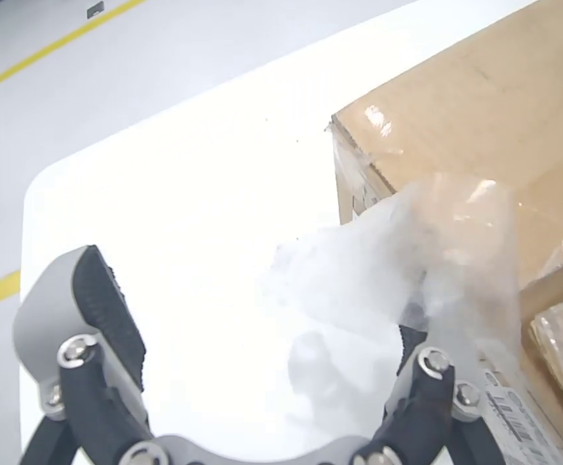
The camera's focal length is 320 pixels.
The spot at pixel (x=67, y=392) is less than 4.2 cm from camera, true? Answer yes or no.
no
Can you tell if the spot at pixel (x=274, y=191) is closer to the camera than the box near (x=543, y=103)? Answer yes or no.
no
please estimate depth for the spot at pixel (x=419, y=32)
It's 39.7 cm away.
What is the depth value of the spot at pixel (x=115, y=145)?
I'd estimate 42.9 cm.
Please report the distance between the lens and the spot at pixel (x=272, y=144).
About 37.5 cm.
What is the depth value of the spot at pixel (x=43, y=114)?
152.4 cm.
